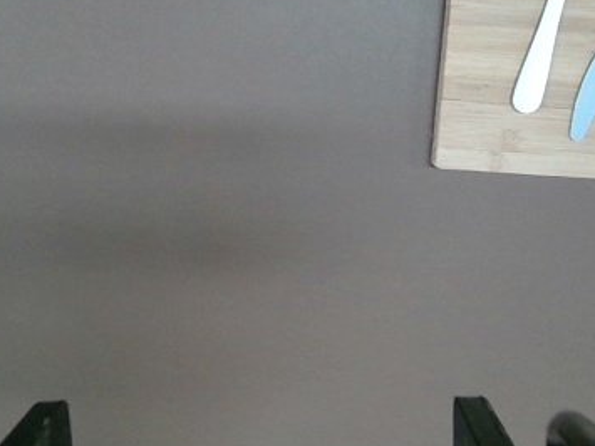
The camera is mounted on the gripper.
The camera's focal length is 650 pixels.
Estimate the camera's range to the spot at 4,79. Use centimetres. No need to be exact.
It's about 51 centimetres away.
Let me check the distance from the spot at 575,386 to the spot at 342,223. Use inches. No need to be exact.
Best guess: 10 inches.
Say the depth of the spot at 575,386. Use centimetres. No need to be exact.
Depth: 57 centimetres.
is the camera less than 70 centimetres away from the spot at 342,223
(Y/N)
Y.
